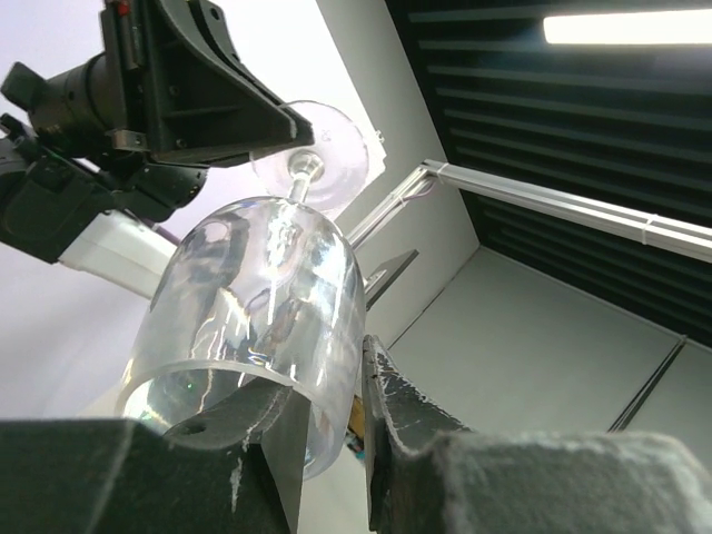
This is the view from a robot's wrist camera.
Operator: What is the distance between the camera and the point at (266, 110) in millimeters? Use a full sentence.
Robot: The camera sees the point at (266, 110) at a depth of 229mm.
Operator: Compare the depth of the point at (207, 106) and the point at (10, 280); which is closer to the camera? Use a full sentence.
Robot: For the point at (207, 106) versus the point at (10, 280), closer to the camera is the point at (207, 106).
Operator: Is the point at (663, 343) nearer to the point the photo was taken from than the point at (415, 320)? Answer yes or no.
Robot: yes
Operator: For this image, determine the depth of the point at (274, 272). (Unit: millimeters) Use a full sentence.
Robot: Judging by eye, the point at (274, 272) is 129mm from the camera.
Operator: Depth to the point at (406, 148), please. (Unit: millimeters) Use a full sentence.
Robot: The camera sees the point at (406, 148) at a depth of 2332mm.
